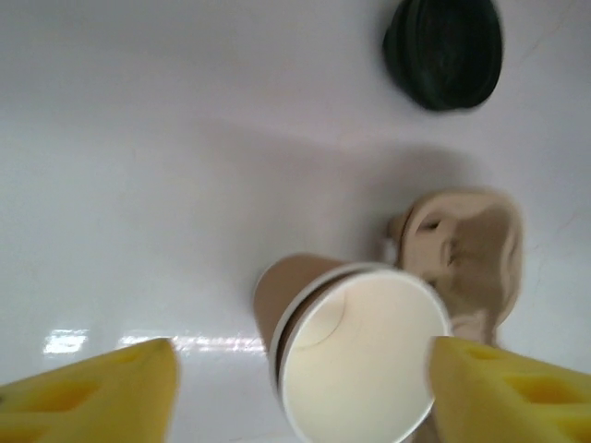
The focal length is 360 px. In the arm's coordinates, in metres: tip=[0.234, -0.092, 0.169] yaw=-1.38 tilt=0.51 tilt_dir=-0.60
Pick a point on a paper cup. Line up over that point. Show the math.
Paper cup: pixel (355, 354)
Where the gripper would land: (214, 255)
Gap right in the image ≈ 0.070 m
Gap up in the image ≈ -0.053 m
Image right, in the arm's axes = (cos(yaw), sin(yaw)) = (cos(-1.38), sin(-1.38)) = (0.190, -0.982)
Image up, in the arm's axes = (-sin(yaw), cos(yaw)) = (0.982, 0.190)
Move = gap right × image right + gap up × image up = 0.070 × (0.190, -0.982) + (-0.053) × (0.982, 0.190) = (-0.039, -0.079) m
New position = tip + move = (0.234, -0.092) + (-0.039, -0.079) = (0.195, -0.171) m
Length of the move = √((-0.039)² + (-0.079)²) = 0.088 m
Lined up to begin with (within 0.02 m)? 0.088 ≥ 0.02, so no
